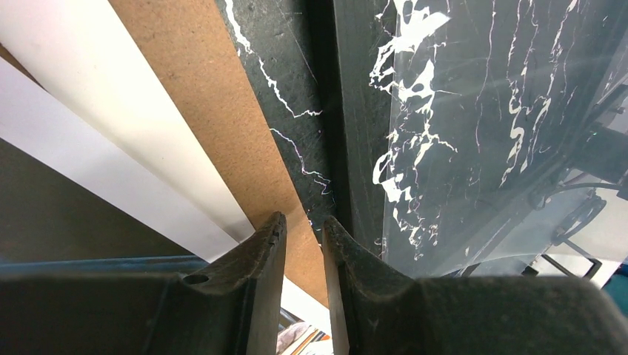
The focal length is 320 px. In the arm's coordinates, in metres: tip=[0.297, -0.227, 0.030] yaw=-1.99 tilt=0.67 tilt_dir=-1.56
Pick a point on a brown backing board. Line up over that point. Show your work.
Brown backing board: at (175, 27)
Where the gripper would land: (290, 206)
Gap right in the image ≈ -0.036 m
Gap up in the image ≈ 0.084 m
Image right, in the arm's axes = (cos(yaw), sin(yaw)) = (cos(-1.99), sin(-1.99)) = (-0.407, -0.913)
Image up, in the arm's axes = (-sin(yaw), cos(yaw)) = (0.913, -0.407)
Move = gap right × image right + gap up × image up = -0.036 × (-0.407, -0.913) + 0.084 × (0.913, -0.407) = (0.091, -0.001) m
Target = tip + move = (0.297, -0.227) + (0.091, -0.001) = (0.388, -0.228) m
Length of the move = √(0.091² + (-0.001)²) = 0.091 m
Already lined up (within 0.02 m)? 0.091 ≥ 0.02, so no
